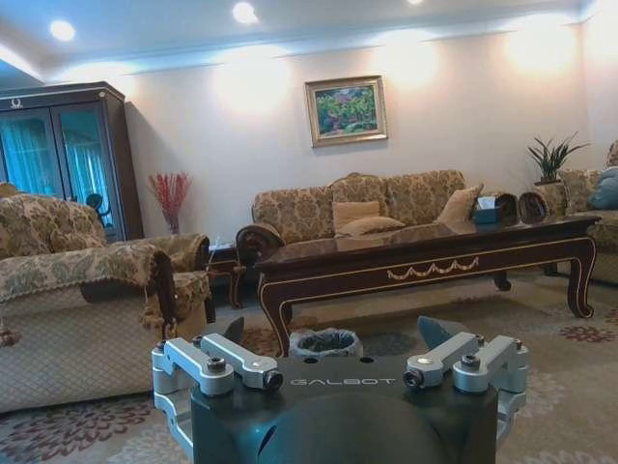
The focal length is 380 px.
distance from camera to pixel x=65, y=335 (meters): 1.583
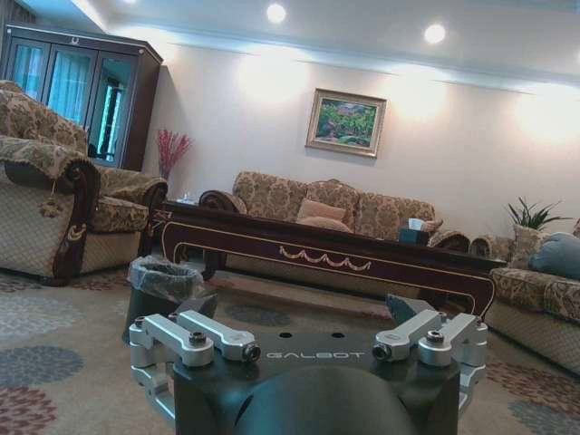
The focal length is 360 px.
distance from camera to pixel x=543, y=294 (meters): 1.898
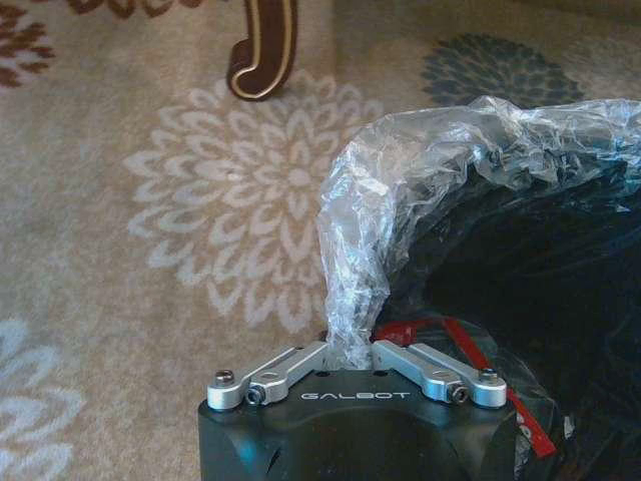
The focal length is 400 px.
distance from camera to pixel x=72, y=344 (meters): 0.413
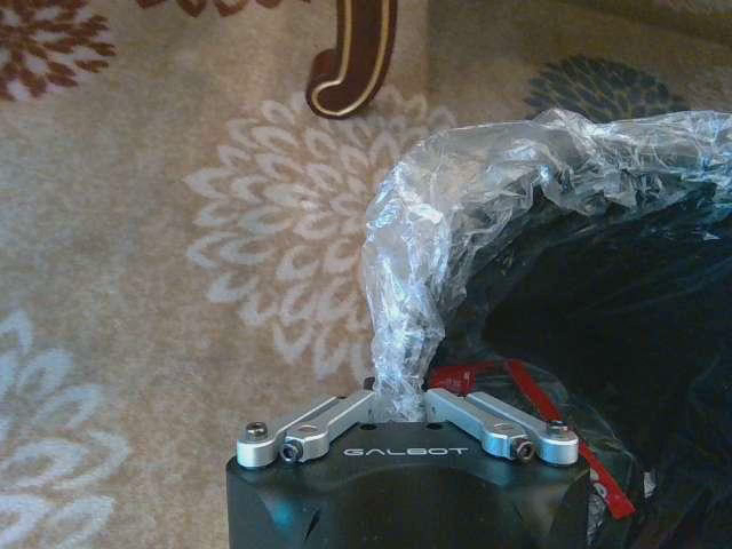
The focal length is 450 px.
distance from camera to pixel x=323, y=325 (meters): 0.486
